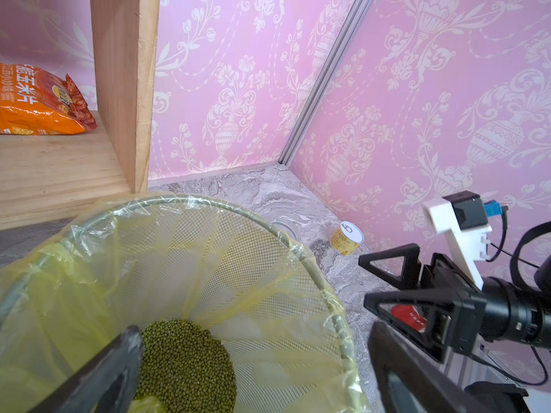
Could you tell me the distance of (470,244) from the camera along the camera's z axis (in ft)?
0.847

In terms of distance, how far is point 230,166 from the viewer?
31.44 inches

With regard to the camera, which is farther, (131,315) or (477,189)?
(477,189)

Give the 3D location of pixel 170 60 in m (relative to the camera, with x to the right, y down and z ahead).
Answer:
(-0.215, -0.280, 0.452)

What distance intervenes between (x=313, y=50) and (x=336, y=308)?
2.347 ft

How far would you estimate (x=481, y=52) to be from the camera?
1.835 ft

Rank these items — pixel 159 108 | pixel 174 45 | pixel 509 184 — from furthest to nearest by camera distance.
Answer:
pixel 509 184
pixel 159 108
pixel 174 45

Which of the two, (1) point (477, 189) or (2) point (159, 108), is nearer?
(2) point (159, 108)

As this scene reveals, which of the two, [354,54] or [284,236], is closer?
[284,236]

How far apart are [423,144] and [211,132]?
0.588 meters

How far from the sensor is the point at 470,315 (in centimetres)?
23.2

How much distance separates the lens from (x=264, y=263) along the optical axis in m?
0.260

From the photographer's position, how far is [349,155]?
0.813m

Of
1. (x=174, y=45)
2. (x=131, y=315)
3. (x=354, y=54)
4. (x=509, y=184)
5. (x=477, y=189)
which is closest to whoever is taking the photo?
(x=131, y=315)

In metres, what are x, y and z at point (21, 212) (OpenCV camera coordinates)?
(-0.244, 0.005, 0.202)

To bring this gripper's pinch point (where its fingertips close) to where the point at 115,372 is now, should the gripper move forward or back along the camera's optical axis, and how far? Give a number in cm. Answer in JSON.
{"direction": "back", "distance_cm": 2.2}

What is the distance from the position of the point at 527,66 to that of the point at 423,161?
25.0 centimetres

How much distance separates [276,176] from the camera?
33.72 inches

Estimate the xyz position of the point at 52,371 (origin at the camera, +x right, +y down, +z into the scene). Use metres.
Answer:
(-0.151, 0.104, 0.145)

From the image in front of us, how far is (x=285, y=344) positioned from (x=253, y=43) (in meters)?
0.594

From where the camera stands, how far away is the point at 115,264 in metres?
0.197

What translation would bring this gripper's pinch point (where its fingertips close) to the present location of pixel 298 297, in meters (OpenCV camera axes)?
(0.030, 0.035, 0.137)

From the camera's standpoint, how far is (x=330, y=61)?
75.9 centimetres

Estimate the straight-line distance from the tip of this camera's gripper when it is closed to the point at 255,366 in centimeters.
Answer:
25.4

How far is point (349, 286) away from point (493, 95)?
0.528 meters

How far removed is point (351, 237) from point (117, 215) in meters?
0.606

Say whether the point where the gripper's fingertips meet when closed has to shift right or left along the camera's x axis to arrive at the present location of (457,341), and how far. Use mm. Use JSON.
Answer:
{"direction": "right", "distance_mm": 177}
